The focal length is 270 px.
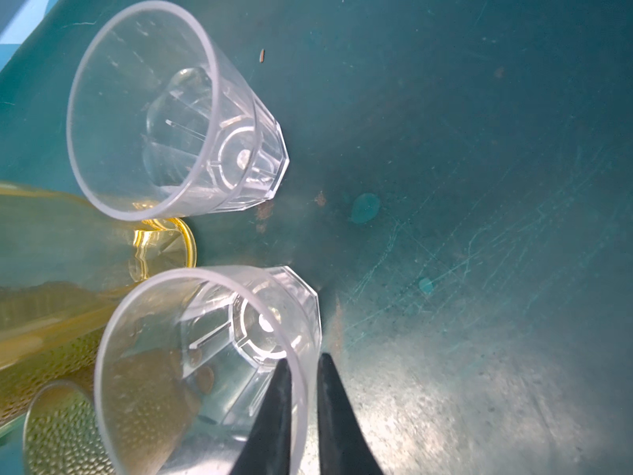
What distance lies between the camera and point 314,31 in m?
0.170

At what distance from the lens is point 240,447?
0.386ft

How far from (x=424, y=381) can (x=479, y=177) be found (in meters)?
0.110

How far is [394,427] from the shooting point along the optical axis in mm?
166

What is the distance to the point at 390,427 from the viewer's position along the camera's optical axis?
0.546ft

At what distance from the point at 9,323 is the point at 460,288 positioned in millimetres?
206

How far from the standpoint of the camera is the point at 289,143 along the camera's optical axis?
0.178 metres

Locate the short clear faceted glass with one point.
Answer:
(205,348)

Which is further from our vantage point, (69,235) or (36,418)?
(36,418)

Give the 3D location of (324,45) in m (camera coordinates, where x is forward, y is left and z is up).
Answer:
(0.169, -0.005, 0.118)

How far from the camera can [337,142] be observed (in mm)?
169

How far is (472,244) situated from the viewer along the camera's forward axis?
0.151 metres

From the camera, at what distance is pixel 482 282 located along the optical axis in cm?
15.1

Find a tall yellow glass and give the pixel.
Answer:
[19, 231]

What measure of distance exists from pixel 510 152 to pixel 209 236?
195mm

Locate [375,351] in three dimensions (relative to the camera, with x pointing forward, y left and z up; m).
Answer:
(0.167, -0.035, -0.063)

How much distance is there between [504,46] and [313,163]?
0.118m

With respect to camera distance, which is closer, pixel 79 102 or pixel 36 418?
pixel 79 102
